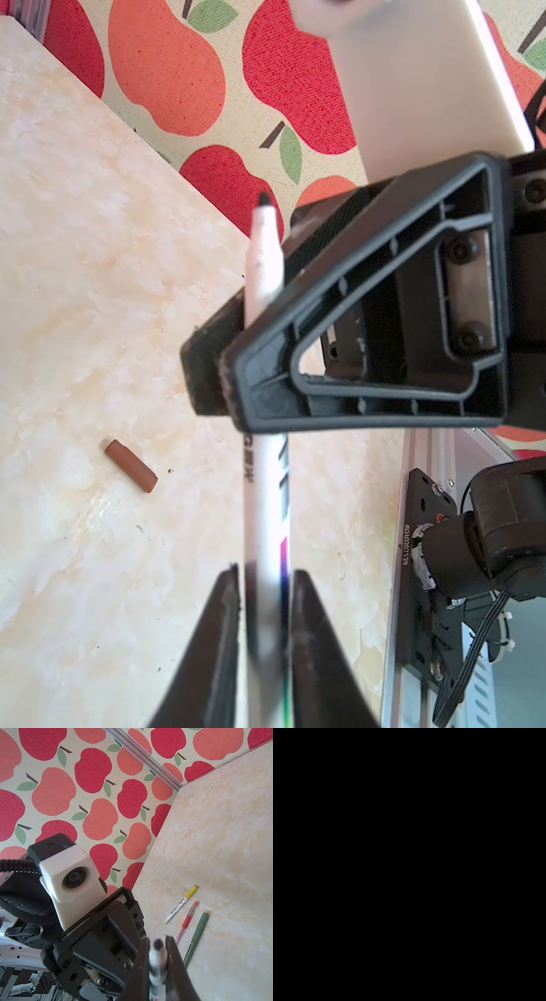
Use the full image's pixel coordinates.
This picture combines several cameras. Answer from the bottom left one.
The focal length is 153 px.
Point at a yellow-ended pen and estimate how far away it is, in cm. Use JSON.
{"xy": [181, 903], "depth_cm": 40.8}
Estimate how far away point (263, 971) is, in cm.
22.0
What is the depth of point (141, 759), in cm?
75.9
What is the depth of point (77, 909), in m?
0.15
